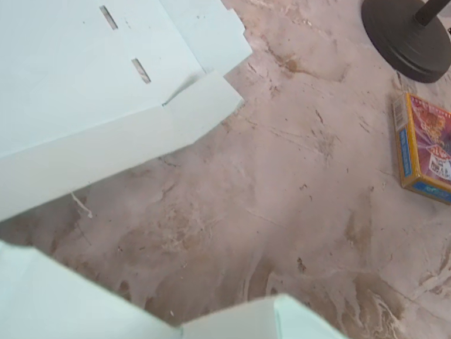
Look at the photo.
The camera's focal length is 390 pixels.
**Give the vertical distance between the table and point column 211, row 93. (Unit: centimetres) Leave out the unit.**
1.7

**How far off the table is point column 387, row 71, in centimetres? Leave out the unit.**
0.0

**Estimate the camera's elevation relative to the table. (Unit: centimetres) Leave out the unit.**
21.5

